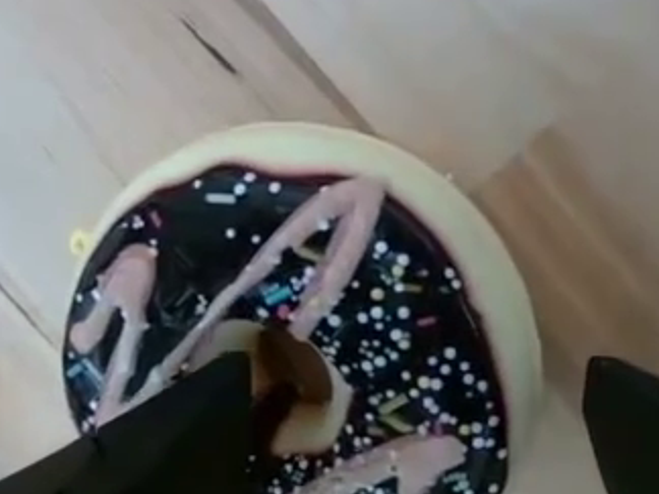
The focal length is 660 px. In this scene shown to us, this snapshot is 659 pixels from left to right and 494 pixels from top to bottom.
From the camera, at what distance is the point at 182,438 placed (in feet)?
0.250

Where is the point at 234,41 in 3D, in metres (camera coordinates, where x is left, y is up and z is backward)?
(0.017, 0.036, -0.119)

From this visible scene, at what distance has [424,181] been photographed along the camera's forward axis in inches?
3.57

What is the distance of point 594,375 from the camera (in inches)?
3.89

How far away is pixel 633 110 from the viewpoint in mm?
97

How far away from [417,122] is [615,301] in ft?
0.143

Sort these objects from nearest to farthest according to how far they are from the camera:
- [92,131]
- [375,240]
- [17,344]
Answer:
[375,240], [92,131], [17,344]

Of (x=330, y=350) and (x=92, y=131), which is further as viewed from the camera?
(x=92, y=131)

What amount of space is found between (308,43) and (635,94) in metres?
0.053

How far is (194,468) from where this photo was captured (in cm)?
7.9

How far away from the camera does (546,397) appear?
0.112 meters

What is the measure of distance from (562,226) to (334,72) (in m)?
0.046

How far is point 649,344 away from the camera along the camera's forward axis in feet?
0.340

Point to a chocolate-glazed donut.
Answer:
[308, 358]

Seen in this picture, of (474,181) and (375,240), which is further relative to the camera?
(474,181)

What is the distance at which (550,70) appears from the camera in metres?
0.100

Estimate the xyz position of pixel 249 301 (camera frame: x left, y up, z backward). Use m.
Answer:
(0.011, -0.008, -0.095)
